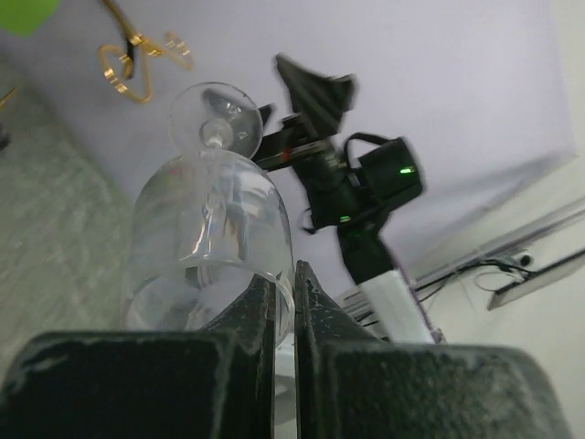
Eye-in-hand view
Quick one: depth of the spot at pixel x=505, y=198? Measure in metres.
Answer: about 0.846 metres
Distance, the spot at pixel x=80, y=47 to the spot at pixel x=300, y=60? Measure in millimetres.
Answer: about 389 millimetres
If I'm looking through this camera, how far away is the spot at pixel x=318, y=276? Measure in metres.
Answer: about 0.855 metres
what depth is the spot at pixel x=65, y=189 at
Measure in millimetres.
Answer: about 559 millimetres
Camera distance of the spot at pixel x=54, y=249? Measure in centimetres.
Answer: about 48.6 centimetres
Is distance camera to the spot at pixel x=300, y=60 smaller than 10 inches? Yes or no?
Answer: no
